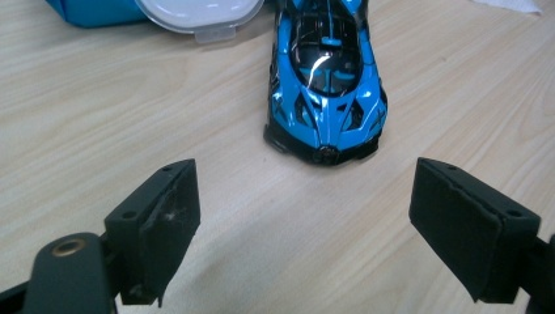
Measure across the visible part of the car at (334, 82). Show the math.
Actual span ≈ 6.5 cm
Edge pixels: (270, 82), (380, 82)
Span in the image = 380 - 270 = 110 px
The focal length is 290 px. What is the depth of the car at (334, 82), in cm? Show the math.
Depth = focal length · actual span / span in the image = 290 · 6.5 / 110 = 17.1 cm
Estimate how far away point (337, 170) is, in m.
0.160
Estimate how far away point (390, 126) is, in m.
0.183
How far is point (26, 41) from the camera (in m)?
0.179
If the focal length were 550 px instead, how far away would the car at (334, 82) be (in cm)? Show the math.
Depth = focal length · actual span / span in the image = 550 · 6.5 / 110 = 32.5 cm
